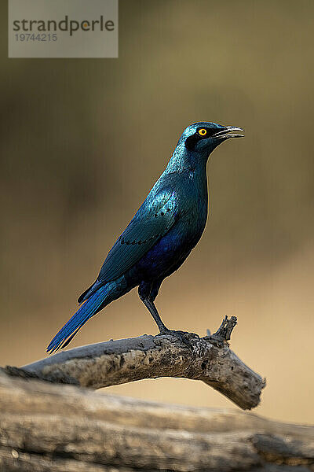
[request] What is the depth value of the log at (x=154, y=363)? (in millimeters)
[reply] 625 mm
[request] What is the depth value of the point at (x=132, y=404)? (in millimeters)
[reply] 500 mm
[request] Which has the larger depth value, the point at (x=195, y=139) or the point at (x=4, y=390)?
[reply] The point at (x=195, y=139)
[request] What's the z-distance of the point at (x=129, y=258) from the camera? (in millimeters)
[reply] 677 mm
